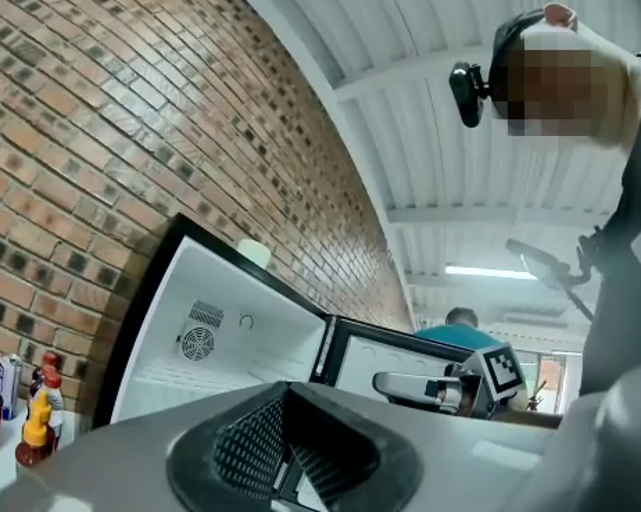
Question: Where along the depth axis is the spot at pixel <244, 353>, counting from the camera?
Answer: 53.1cm.

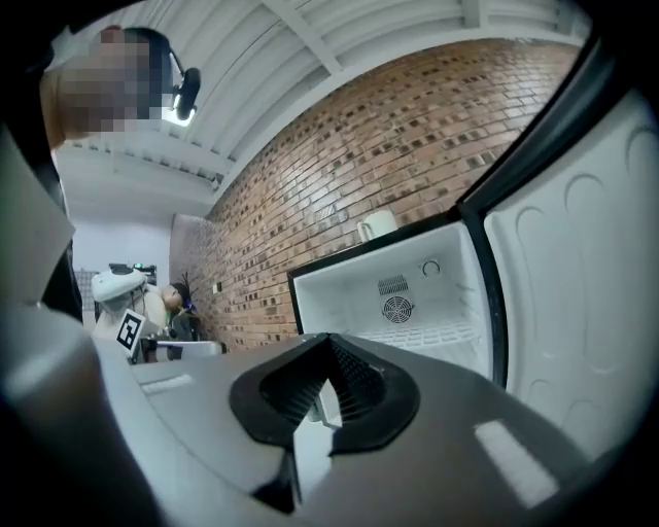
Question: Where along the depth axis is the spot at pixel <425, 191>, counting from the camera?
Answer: 53.3cm.

